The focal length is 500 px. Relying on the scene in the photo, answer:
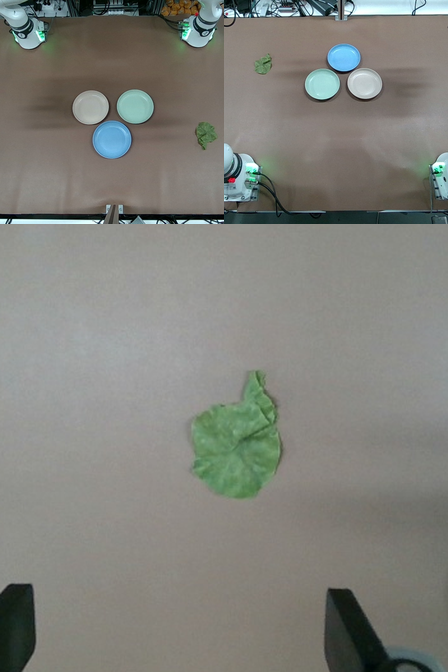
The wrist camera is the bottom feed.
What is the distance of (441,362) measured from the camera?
1.821ft

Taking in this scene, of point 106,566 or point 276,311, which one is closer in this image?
point 276,311

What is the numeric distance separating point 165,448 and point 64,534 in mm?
168

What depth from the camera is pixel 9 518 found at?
0.614 meters

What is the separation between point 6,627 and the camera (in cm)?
13.2

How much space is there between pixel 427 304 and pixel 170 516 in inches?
15.04

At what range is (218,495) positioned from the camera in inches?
23.25

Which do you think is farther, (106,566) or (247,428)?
(106,566)

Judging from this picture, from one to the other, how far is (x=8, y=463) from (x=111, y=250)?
288 millimetres

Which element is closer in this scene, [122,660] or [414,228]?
[414,228]

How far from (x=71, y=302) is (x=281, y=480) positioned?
32.7cm

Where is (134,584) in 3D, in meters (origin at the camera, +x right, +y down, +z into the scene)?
(-0.110, 0.167, 0.611)

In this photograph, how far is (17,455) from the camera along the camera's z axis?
23.79 inches

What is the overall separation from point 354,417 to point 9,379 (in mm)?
415

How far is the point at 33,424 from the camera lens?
59.8cm

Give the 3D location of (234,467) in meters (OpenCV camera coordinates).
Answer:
(0.012, 0.022, 0.581)

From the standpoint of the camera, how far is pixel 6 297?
1.914ft

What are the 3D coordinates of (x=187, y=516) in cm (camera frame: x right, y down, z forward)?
(-4.3, 8.2, 59.7)

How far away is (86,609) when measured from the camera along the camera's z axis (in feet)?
2.031

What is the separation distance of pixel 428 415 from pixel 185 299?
12.08 inches

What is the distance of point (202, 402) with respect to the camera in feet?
1.904
